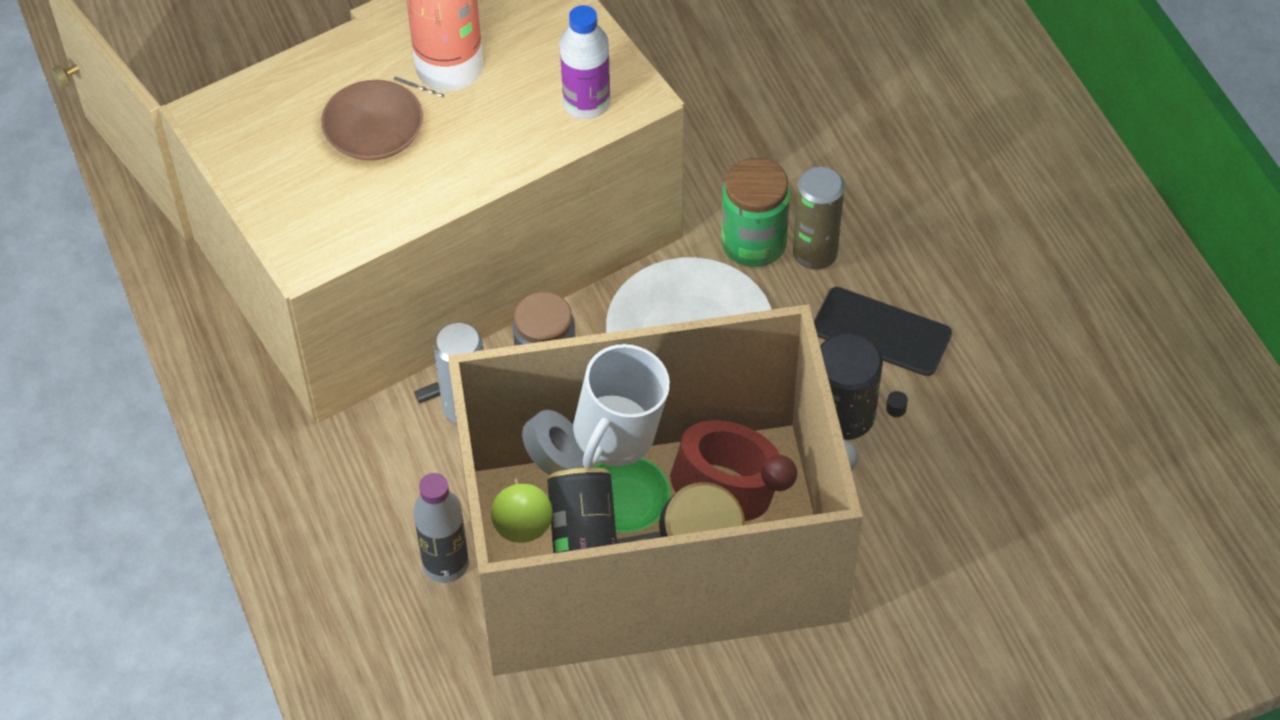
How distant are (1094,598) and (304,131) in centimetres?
99.1

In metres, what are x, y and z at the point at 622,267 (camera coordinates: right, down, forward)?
(-0.020, -0.108, 2.770)

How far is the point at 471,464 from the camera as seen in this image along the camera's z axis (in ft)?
7.755

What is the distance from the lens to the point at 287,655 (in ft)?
8.175

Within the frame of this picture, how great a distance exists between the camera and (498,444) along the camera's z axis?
101.39 inches

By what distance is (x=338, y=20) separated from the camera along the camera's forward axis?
9.822ft

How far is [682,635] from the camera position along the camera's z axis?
2.471m

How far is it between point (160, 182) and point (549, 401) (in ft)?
1.867

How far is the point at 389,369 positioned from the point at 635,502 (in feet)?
1.049

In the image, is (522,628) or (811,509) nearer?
(522,628)

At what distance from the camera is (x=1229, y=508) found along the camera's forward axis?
8.470ft

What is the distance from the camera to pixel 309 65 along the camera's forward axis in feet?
8.653

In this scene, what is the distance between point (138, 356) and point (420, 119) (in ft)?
4.217

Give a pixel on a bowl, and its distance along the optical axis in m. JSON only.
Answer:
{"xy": [372, 119], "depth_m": 2.588}

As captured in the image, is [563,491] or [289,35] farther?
[289,35]

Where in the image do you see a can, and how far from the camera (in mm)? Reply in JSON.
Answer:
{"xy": [853, 381], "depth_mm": 2547}

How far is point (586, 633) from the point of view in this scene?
7.980 feet

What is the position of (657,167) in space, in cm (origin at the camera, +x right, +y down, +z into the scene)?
(2.0, -21.6, 265.7)

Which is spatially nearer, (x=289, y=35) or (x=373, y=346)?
(x=373, y=346)
